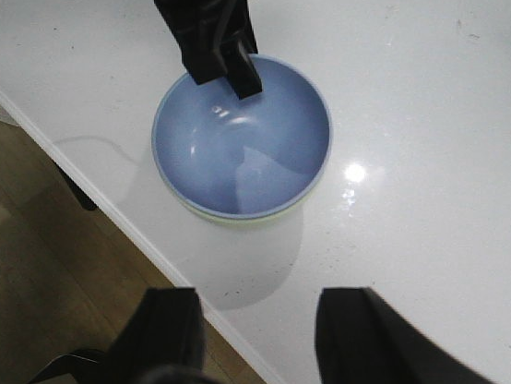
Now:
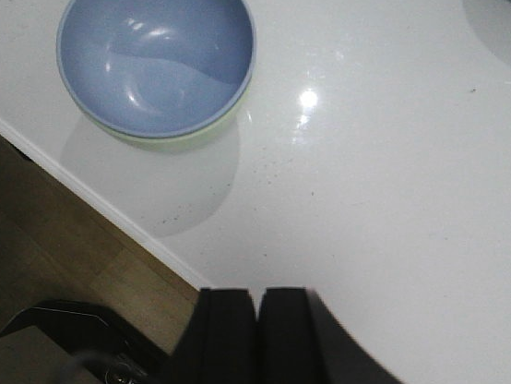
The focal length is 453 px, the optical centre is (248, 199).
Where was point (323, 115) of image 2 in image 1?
[386, 207]
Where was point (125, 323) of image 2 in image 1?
hidden
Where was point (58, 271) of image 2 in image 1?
[98, 320]
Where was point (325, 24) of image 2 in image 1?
[392, 121]
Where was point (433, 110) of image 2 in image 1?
[497, 212]
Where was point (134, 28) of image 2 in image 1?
[219, 115]
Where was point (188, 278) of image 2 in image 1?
[245, 355]
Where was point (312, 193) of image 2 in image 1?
[372, 282]
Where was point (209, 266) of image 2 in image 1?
[267, 344]
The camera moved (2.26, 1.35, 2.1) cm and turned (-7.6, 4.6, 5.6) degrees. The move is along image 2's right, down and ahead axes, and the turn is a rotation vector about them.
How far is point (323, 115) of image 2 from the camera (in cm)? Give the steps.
In image 1: (386, 207)
Lens distortion: small
Corrected for the turn = (386, 207) rotated by (7.6, -4.6, -5.6) degrees = (345, 136)
Shift in x = 345 - 323 = 22 px
Pixels from centre = 345 - 248 = 97 px
Depth = (focal length * move right - pixels from centre * move ahead) / shift = (453 * 2.26 - 97 * 2.1) / 22 = (1023.78 - 203.7) / 22 = 820.08 / 22 = 37.3 cm
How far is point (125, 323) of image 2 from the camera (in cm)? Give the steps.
In image 1: hidden, so can't triangulate
Depth by eye ≈ 105.4 cm
